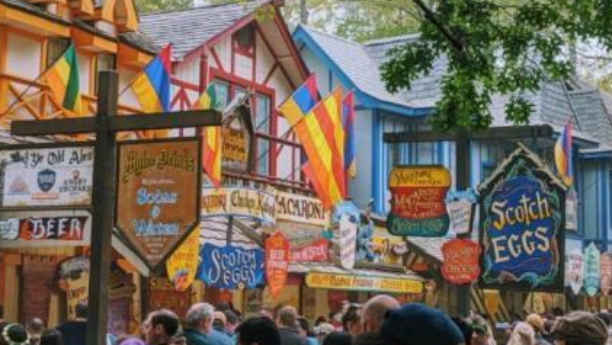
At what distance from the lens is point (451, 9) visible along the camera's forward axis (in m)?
11.1

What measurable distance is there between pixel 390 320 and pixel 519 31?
7107 millimetres

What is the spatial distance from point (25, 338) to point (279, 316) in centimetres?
298

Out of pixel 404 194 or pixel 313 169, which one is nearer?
pixel 404 194

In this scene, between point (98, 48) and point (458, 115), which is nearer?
point (458, 115)

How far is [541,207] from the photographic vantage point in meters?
13.3

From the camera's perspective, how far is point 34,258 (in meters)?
18.9

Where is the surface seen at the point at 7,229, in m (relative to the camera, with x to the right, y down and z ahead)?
(-4.26, 0.81, 17.12)

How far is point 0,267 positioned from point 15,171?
4690 mm

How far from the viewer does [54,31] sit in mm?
19742

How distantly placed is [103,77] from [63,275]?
7797mm

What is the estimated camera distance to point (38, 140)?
1970 centimetres

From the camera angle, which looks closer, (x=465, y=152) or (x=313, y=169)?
(x=465, y=152)

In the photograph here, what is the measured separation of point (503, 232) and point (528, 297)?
1852 cm

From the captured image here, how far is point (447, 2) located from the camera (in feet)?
36.6

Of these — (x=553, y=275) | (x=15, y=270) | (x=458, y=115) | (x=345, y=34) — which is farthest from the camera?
(x=345, y=34)

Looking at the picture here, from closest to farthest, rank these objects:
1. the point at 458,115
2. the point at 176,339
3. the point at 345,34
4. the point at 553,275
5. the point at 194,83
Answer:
the point at 176,339 < the point at 458,115 < the point at 553,275 < the point at 194,83 < the point at 345,34

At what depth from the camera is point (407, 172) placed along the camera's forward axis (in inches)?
592

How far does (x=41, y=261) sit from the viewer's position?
19.1 m

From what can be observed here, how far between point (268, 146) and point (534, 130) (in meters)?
12.1

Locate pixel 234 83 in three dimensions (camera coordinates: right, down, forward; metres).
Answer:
(-1.48, -1.85, 24.73)

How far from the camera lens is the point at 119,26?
21463 mm

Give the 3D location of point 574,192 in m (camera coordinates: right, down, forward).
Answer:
(7.54, 0.57, 33.11)
